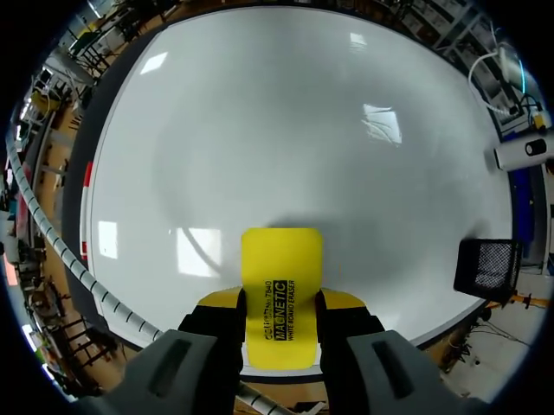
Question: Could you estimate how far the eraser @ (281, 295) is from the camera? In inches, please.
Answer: I'd say 3.7 in.

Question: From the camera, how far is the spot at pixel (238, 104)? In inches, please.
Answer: Close to 6.2 in.

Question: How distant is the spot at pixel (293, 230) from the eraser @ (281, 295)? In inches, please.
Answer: Best guess: 1.5 in.

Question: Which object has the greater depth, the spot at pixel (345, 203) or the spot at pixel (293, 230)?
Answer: The spot at pixel (345, 203) is the farther one.

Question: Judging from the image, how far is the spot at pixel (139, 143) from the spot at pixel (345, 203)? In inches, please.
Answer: ~9.1 in

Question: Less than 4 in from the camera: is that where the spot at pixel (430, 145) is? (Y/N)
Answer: N

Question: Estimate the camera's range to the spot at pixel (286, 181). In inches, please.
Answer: 6.0 in, roughly.

